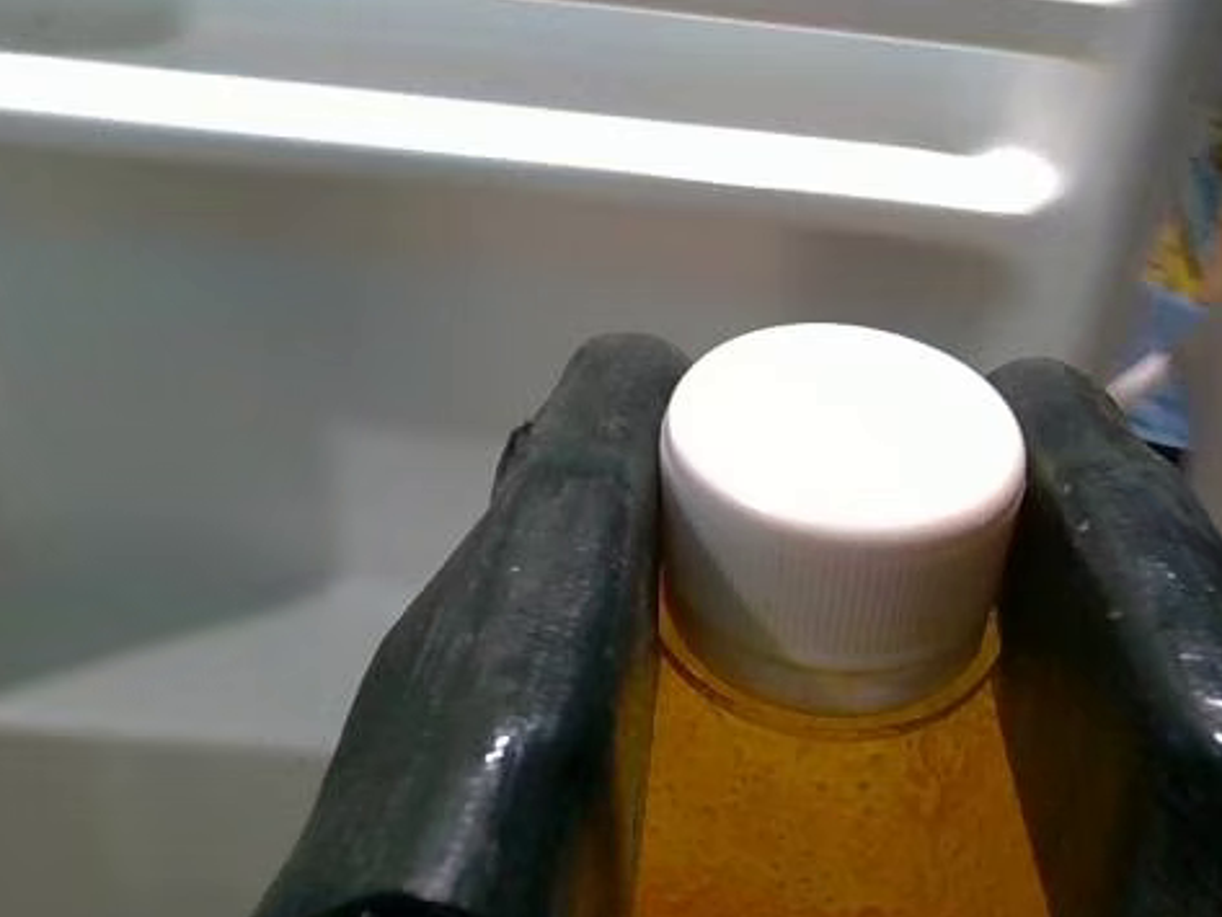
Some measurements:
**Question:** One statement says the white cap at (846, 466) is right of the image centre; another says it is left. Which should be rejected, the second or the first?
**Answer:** The second

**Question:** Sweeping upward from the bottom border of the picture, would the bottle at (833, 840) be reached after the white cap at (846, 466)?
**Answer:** No

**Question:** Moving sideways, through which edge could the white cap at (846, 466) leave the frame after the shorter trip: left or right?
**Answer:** Right

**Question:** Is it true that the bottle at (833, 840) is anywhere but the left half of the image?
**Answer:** Yes

